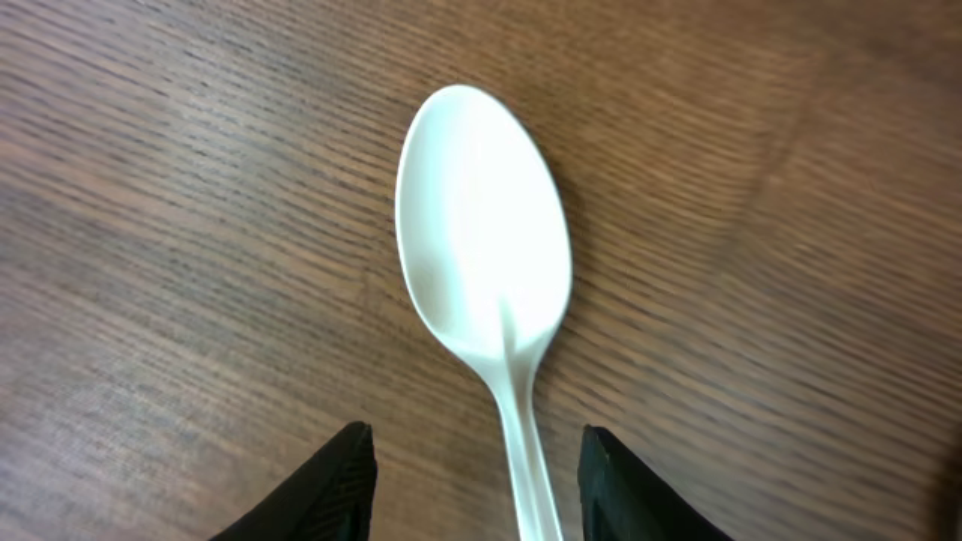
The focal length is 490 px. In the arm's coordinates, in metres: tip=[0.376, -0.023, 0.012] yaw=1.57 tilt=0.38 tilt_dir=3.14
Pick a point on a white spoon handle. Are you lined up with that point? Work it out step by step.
White spoon handle: at (526, 468)
Where the gripper would land: (476, 405)
Error right in the image ≈ 0.012 m
Error up in the image ≈ -0.015 m
Image right, in the arm's axes = (cos(yaw), sin(yaw)) = (cos(1.57), sin(1.57)) = (0.001, 1.000)
Image up, in the arm's axes = (-sin(yaw), cos(yaw)) = (-1.000, 0.001)
Move = error right × image right + error up × image up = 0.012 × (0.001, 1.000) + (-0.015) × (-1.000, 0.001) = (0.015, 0.012) m
Goal = tip + move = (0.376, -0.023) + (0.015, 0.012) = (0.391, -0.011) m
Length of the move = √(0.015² + 0.012²) = 0.019 m
Lined up (within 0.02 m)? 0.019 < 0.02, so yes
